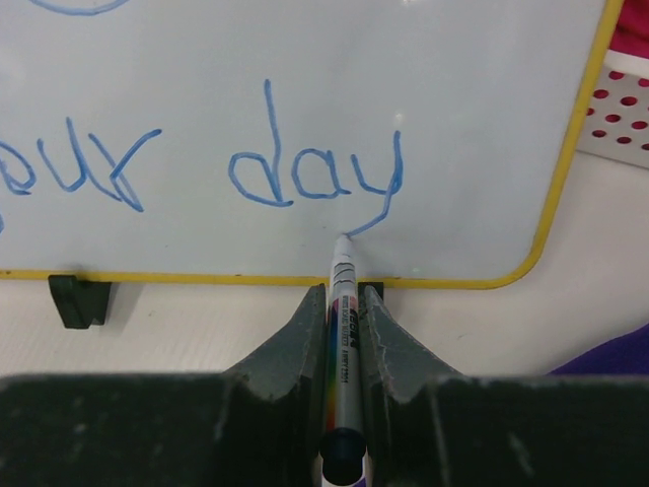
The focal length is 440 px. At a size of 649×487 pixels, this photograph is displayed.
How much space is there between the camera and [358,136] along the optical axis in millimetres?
191

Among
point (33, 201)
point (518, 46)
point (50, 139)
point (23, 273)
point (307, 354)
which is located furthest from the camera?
point (23, 273)

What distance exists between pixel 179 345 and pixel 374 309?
0.157 m

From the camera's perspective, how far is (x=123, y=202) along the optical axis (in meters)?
0.209

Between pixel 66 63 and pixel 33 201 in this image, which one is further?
pixel 33 201

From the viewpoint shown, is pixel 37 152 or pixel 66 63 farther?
pixel 37 152

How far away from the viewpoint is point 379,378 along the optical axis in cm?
7.4

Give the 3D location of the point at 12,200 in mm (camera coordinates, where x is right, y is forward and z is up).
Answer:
(-151, 220, 21)

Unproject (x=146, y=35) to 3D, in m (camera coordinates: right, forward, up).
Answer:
(-0.066, 0.167, 0.078)

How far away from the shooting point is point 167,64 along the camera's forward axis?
0.567 ft

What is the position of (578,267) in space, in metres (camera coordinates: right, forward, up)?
(0.146, 0.243, -0.014)

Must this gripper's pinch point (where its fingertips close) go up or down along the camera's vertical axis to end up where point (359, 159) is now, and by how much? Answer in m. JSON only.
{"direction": "up", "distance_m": 0.055}

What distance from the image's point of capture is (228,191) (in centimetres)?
20.4

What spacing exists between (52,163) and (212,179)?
0.074 metres

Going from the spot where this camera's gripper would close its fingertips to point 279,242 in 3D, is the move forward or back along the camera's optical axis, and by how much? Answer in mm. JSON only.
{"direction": "forward", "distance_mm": 71}

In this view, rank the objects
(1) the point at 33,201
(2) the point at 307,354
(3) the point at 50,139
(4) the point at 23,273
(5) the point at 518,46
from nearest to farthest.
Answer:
1. (2) the point at 307,354
2. (5) the point at 518,46
3. (3) the point at 50,139
4. (1) the point at 33,201
5. (4) the point at 23,273

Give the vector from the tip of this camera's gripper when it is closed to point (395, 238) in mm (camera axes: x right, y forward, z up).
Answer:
(29, 69, 19)

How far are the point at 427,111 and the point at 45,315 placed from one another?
0.756 ft

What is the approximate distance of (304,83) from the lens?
0.584 ft

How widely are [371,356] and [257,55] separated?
0.433ft

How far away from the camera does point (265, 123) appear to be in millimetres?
187

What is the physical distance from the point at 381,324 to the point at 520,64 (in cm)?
13.2

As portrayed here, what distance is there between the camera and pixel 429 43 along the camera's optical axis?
16.7 cm

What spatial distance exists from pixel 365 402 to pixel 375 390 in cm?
1.8

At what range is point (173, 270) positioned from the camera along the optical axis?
0.755 ft

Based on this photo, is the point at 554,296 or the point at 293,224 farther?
the point at 554,296

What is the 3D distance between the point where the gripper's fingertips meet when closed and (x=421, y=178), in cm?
8.0
